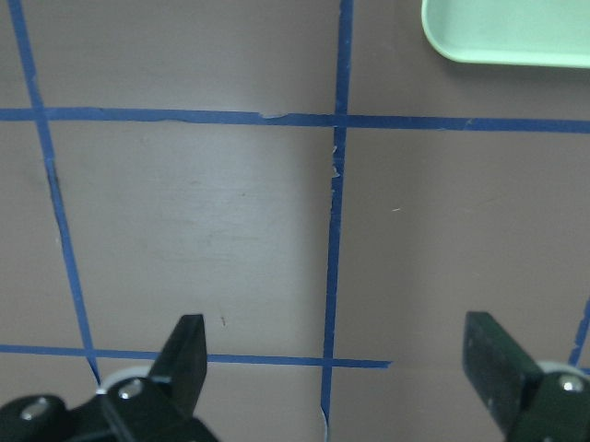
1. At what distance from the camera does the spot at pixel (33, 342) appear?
16.7 in
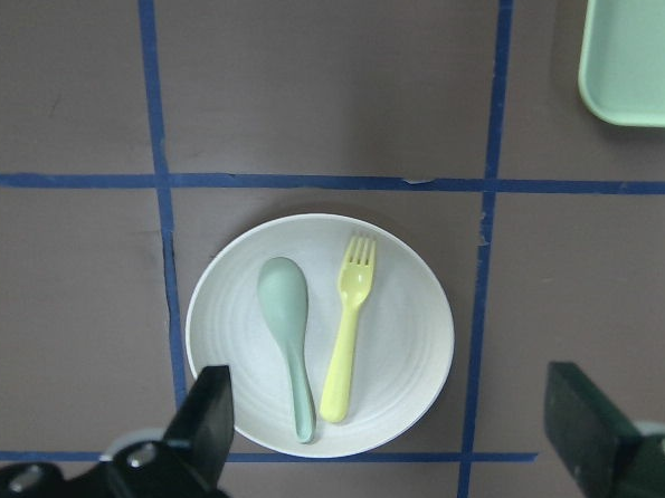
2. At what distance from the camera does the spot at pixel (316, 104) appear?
14.4 in
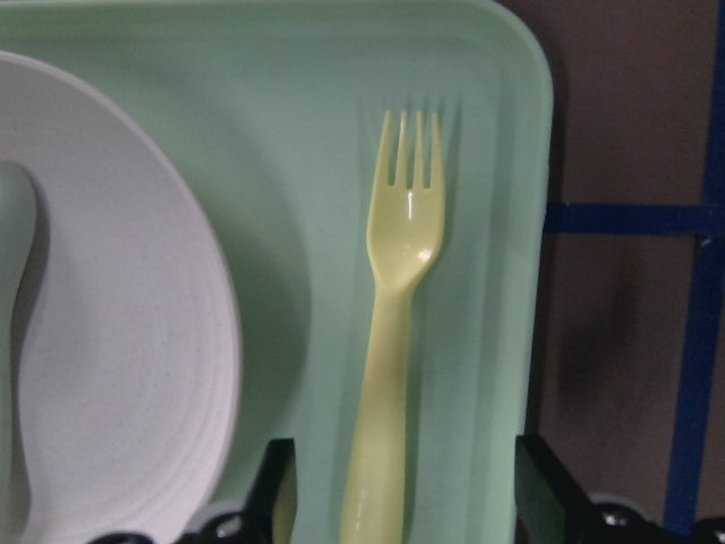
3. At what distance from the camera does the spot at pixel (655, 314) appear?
6.7 in
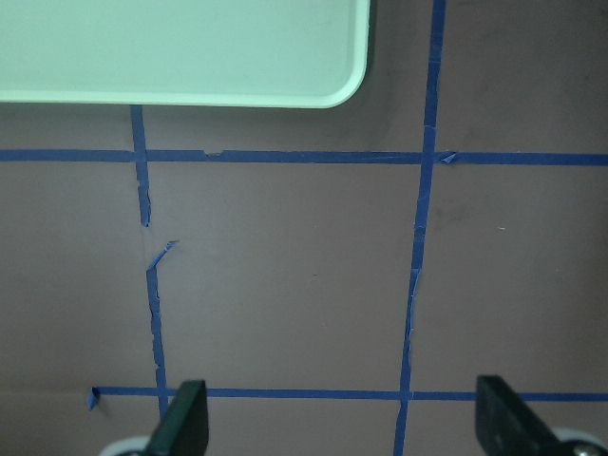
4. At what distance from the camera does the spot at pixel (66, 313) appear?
16.6 in
